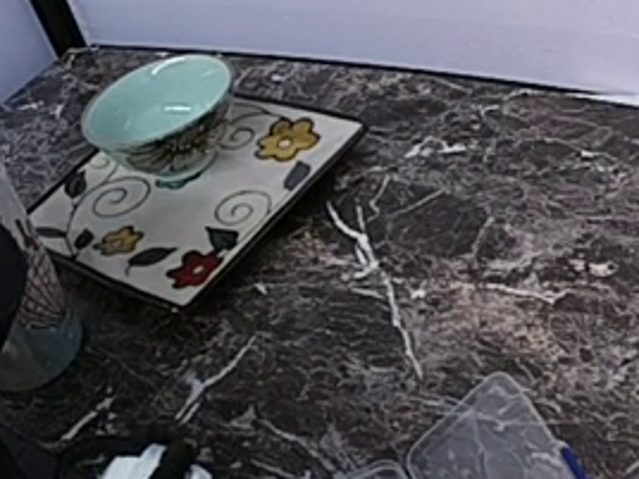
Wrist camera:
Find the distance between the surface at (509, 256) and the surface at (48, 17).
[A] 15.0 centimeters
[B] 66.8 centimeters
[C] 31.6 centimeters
[B] 66.8 centimeters
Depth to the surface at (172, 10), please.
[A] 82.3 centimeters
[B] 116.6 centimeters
[A] 82.3 centimeters
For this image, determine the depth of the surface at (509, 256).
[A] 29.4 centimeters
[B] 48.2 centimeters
[B] 48.2 centimeters
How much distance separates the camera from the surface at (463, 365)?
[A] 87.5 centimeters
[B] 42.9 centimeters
[B] 42.9 centimeters
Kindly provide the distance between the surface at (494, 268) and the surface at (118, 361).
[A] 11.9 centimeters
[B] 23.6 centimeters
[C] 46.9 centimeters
[B] 23.6 centimeters
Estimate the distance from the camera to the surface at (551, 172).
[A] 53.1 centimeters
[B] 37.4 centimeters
[A] 53.1 centimeters
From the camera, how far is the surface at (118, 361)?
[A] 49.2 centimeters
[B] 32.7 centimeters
[A] 49.2 centimeters
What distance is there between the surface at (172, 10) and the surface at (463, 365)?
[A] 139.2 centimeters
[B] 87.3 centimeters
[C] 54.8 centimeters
[C] 54.8 centimeters
